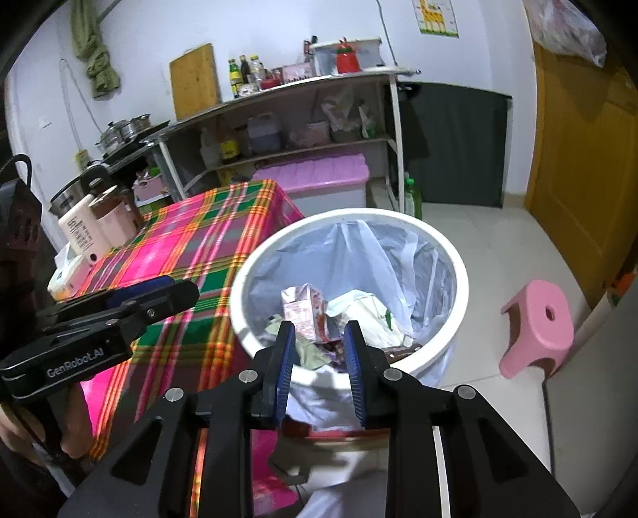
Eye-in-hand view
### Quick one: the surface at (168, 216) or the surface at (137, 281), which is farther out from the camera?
the surface at (168, 216)

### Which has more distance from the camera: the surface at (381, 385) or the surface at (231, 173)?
the surface at (231, 173)

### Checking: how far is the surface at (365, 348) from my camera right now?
about 0.098 m

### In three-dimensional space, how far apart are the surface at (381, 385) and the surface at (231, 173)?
about 1.452 m

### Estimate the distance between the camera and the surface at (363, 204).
about 0.963 m

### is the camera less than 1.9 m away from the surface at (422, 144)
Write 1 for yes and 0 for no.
1

